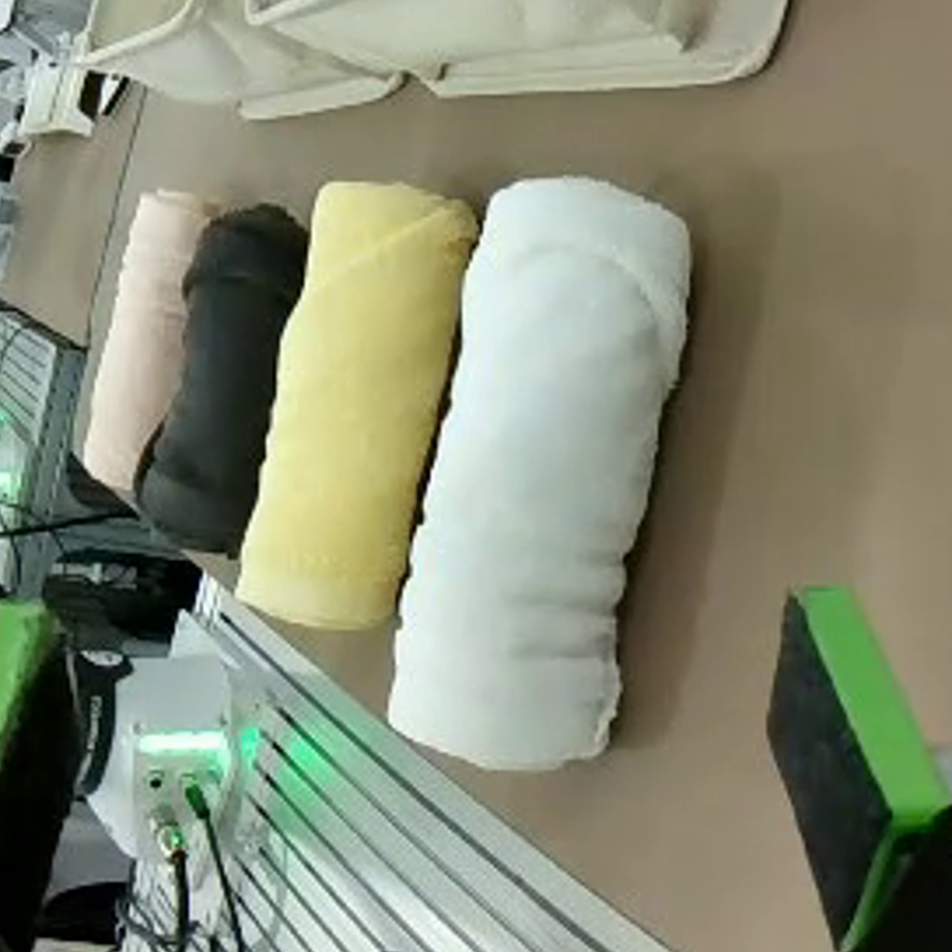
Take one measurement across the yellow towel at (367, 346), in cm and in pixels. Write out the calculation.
Physical size: about 20.7 cm
Edges: (312, 623), (399, 187)
Size in pixels = sqrt((399 - 312)^2 + (623 - 187)^2) = 445 px
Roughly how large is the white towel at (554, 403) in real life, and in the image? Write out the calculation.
Physical size: about 20.4 cm
Edges: (489, 763), (595, 185)
Size in pixels = sqrt((595 - 489)^2 + (763 - 185)^2) = 588 px
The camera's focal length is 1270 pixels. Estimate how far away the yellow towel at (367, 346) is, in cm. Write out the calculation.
Distance from the camera = focal length * physical size / size in pixels = 1270 * 20.7 / 445 = 59.1 cm
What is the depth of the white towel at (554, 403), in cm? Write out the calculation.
Distance from the camera = focal length * physical size / size in pixels = 1270 * 20.4 / 588 = 44.1 cm
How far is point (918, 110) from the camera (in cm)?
39.6
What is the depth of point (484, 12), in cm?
48.6
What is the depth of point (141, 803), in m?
1.019
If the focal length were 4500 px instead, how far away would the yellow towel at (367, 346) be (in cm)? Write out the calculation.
Distance from the camera = focal length * physical size / size in pixels = 4500 * 20.7 / 445 = 209.3 cm
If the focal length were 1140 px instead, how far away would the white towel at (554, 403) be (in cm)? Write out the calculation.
Distance from the camera = focal length * physical size / size in pixels = 1140 * 20.4 / 588 = 39.6 cm
